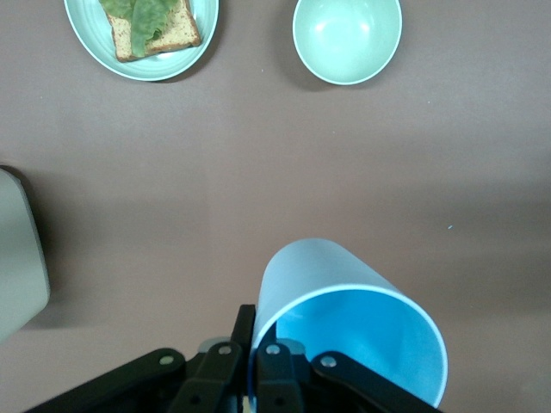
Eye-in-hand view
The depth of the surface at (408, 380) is 147 mm.
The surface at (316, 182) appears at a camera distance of 519 mm.
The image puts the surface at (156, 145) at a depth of 501 mm.
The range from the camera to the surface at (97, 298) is 570 mm.
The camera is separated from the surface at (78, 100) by 482 mm.
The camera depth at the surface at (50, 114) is 487 mm.
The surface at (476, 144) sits 505 mm from the camera.
